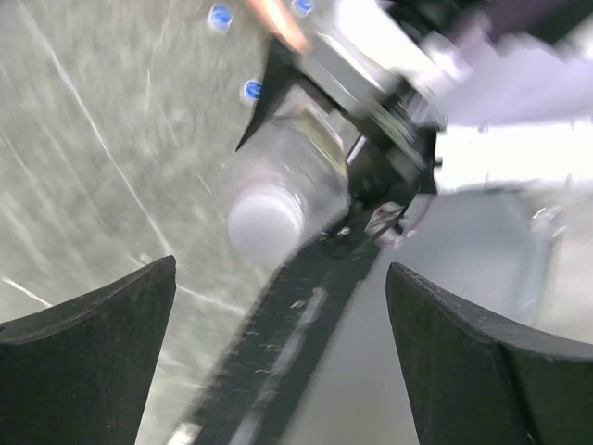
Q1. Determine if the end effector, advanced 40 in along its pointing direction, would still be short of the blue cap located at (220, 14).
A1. No.

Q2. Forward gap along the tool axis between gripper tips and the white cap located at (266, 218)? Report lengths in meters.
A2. Approximately 0.041 m.

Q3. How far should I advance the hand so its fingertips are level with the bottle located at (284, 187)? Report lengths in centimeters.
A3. Approximately 6.6 cm.

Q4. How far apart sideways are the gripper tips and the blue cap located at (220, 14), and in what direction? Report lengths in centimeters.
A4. 9.8 cm to the left.

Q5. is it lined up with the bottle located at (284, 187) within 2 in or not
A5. Yes.

